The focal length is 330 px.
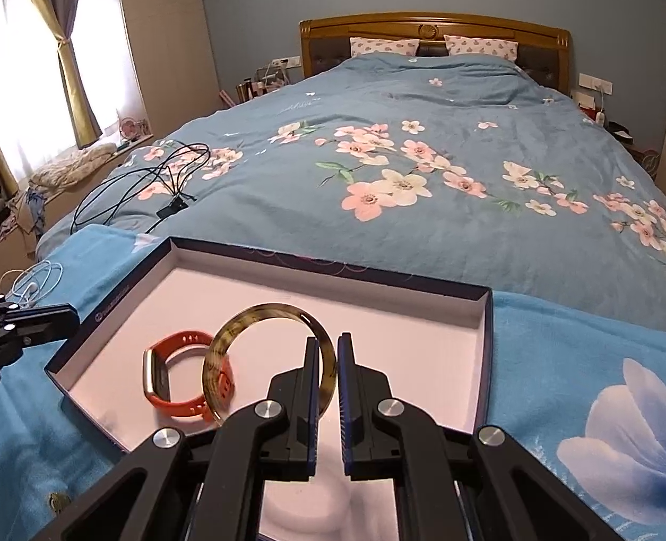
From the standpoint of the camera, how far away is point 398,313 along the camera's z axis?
0.236m

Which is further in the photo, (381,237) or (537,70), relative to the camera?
(537,70)

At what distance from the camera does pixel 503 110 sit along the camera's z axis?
98.2 centimetres

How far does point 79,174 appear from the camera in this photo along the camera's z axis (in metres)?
1.550

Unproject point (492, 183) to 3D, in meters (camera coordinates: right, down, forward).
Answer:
(0.310, -0.166, 0.563)

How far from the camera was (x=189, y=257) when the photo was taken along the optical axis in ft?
0.998

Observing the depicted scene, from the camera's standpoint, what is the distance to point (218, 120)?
3.688 feet

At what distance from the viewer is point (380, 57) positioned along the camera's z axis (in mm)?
1574

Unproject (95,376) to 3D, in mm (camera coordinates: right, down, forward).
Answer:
(-198, 89, 209)

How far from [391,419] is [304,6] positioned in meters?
2.562

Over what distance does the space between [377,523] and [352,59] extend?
205.6 cm

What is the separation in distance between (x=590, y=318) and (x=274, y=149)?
62.7 centimetres

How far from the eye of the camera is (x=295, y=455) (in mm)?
66

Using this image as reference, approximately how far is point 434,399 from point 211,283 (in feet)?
0.697

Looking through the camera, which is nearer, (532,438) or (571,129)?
(532,438)

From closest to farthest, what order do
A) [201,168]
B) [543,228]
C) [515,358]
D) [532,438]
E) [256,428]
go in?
[256,428] < [532,438] < [515,358] < [543,228] < [201,168]

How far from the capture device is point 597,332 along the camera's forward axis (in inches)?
7.37

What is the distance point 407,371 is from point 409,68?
1.743 metres

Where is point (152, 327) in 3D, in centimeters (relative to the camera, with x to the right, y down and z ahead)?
(-15.6, 5.0, 24.8)

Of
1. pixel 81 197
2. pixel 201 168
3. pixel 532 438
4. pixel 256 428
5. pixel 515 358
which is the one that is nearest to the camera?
pixel 256 428

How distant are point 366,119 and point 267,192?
0.396m

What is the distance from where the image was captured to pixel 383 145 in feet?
2.118

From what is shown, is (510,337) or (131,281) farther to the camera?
(131,281)
